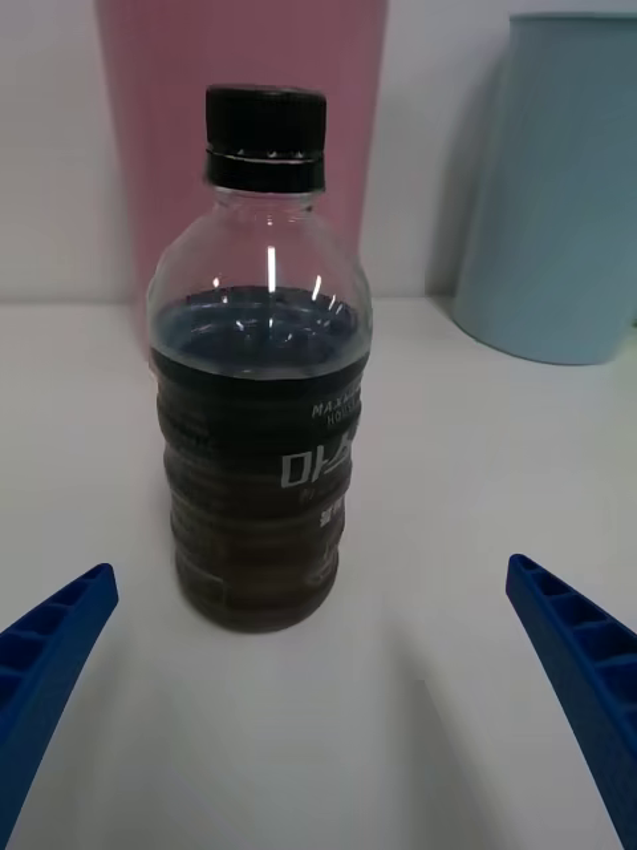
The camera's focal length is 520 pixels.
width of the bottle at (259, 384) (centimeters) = 6.3
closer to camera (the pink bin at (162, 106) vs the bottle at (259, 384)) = bottle
